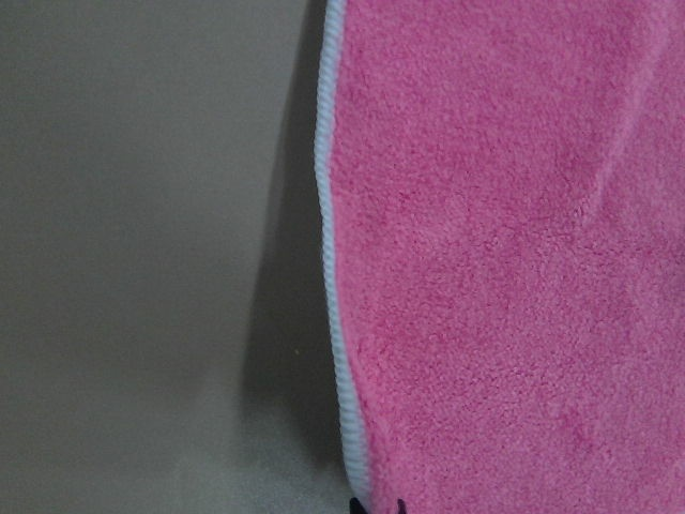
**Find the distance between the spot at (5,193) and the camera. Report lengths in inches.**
about 5.3 in

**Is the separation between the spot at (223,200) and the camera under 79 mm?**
no

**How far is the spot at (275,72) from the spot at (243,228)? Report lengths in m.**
about 0.049 m

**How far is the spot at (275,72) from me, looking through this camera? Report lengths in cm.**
about 15.3 cm

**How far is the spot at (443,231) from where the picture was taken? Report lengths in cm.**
about 17.4 cm

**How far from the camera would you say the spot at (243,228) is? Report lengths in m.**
about 0.155 m

